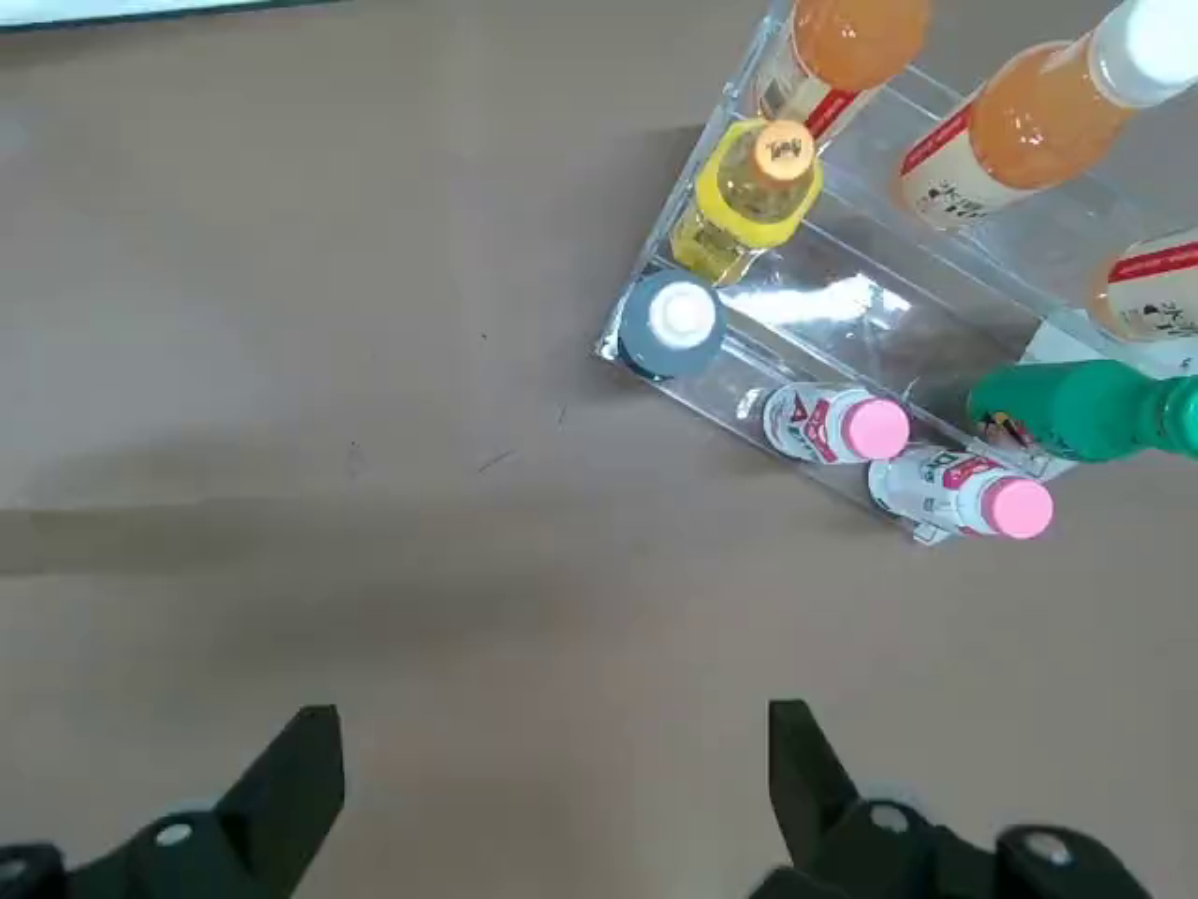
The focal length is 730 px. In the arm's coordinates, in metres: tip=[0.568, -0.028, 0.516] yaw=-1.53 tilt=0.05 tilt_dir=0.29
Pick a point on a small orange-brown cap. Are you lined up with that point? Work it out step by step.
Small orange-brown cap: at (783, 150)
Spot straight below the gripper: (601, 476)
Gap right in the image ≈ 0.091 m
Gap up in the image ≈ 0.183 m
Image right, in the arm's axes = (cos(yaw), sin(yaw)) = (cos(-1.53), sin(-1.53)) = (0.041, -0.999)
Image up, in the arm's axes = (-sin(yaw), cos(yaw)) = (0.999, 0.041)
Move = gap right × image right + gap up × image up = 0.091 × (0.041, -0.999) + 0.183 × (0.999, 0.041) = (0.187, -0.083) m
Goal = tip + move = (0.568, -0.028) + (0.187, -0.083) = (0.755, -0.111) m
Length of the move = √(0.187² + (-0.083)²) = 0.205 m
Lined up (within 0.02 m)? 0.205 ≥ 0.02, so no
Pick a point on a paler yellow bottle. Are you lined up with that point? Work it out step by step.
Paler yellow bottle: at (759, 182)
Spot straight below the gripper: (601, 476)
Gap right in the image ≈ 0.082 m
Gap up in the image ≈ 0.172 m
Image right, in the arm's axes = (cos(yaw), sin(yaw)) = (cos(-1.53), sin(-1.53)) = (0.041, -0.999)
Image up, in the arm's axes = (-sin(yaw), cos(yaw)) = (0.999, 0.041)
Move = gap right × image right + gap up × image up = 0.082 × (0.041, -0.999) + 0.172 × (0.999, 0.041) = (0.175, -0.075) m
Goal = tip + move = (0.568, -0.028) + (0.175, -0.075) = (0.743, -0.103) m
Length of the move = √(0.175² + (-0.075)²) = 0.190 m
Lined up (within 0.02 m)? 0.190 ≥ 0.02, so no
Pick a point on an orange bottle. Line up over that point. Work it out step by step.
Orange bottle: at (1058, 103)
Spot straight below the gripper: (601, 476)
Gap right in the image ≈ 0.199 m
Gap up in the image ≈ 0.190 m
Image right, in the arm's axes = (cos(yaw), sin(yaw)) = (cos(-1.53), sin(-1.53)) = (0.041, -0.999)
Image up, in the arm's axes = (-sin(yaw), cos(yaw)) = (0.999, 0.041)
Move = gap right × image right + gap up × image up = 0.199 × (0.041, -0.999) + 0.190 × (0.999, 0.041) = (0.198, -0.191) m
Goal = tip + move = (0.568, -0.028) + (0.198, -0.191) = (0.766, -0.219) m
Length of the move = √(0.198² + (-0.191)²) = 0.275 m
Lined up to begin with (within 0.02 m)? 0.275 ≥ 0.02, so no
